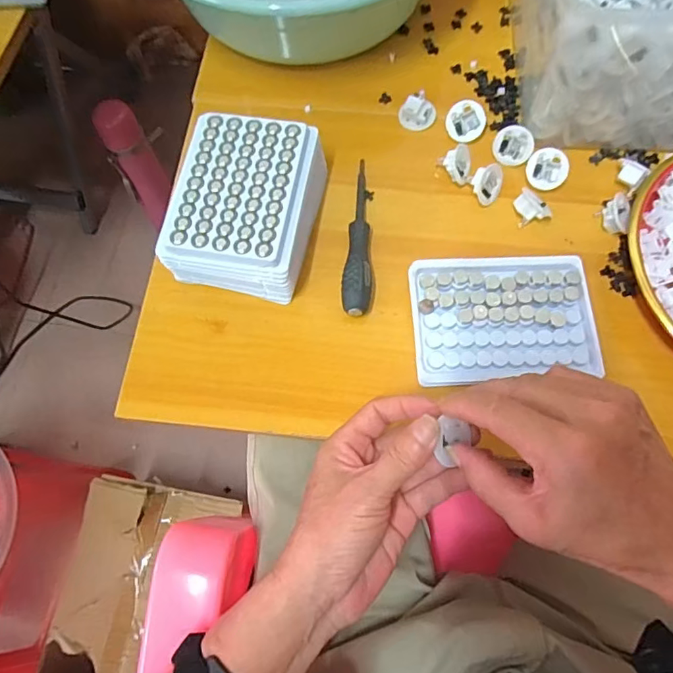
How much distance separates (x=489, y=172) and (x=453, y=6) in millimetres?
197

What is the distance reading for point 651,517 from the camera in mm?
243

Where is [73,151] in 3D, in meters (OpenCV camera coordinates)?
(-0.422, -0.296, 0.806)

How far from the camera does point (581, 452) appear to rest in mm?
233

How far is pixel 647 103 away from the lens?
37.7cm

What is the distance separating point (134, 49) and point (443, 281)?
86.6 cm

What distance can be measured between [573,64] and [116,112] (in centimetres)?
59.2

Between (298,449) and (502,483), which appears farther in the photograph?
(298,449)

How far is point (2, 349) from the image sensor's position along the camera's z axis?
2.747ft

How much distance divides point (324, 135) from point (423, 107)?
8.8cm

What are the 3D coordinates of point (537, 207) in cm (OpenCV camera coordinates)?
(15.9, -10.2, 40.1)

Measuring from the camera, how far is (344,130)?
1.452 ft

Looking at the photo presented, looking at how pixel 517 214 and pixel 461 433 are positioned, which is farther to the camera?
pixel 517 214

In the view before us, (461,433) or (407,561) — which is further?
(407,561)

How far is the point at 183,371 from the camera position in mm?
374

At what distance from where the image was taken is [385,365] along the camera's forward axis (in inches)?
14.92

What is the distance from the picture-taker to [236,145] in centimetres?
37.4

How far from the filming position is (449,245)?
1.340ft

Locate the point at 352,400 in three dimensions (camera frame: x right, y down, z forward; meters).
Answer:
(0.012, 0.047, 0.372)

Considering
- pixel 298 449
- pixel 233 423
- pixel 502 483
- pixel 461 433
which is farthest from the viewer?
pixel 298 449

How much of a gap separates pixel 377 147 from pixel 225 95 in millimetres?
145

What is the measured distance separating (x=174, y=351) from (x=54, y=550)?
1.333 ft

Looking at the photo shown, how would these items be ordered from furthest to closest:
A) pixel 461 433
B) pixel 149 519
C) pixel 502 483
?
pixel 149 519, pixel 461 433, pixel 502 483
